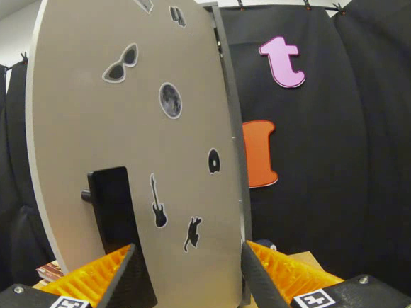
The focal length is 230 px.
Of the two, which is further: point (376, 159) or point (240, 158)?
point (376, 159)

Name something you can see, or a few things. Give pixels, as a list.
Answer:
- shoe cabinet door [111,99]

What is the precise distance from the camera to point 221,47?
0.40 metres

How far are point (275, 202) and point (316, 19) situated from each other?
96.7 cm

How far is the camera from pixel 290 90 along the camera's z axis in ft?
2.77

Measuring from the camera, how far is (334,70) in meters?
0.81

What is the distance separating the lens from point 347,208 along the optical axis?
0.82 metres

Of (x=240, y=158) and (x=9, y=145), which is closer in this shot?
(x=240, y=158)

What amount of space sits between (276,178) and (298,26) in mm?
771

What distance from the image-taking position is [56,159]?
122 mm

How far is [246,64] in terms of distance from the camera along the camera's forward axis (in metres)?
0.86

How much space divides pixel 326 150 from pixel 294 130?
162 mm

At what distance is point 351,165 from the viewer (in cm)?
81.3

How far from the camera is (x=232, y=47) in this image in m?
0.87

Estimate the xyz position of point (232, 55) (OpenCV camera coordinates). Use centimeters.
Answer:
(11.5, -46.5, 86.9)

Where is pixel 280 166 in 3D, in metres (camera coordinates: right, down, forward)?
(0.293, 0.057, 0.868)

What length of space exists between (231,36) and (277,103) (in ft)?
1.26
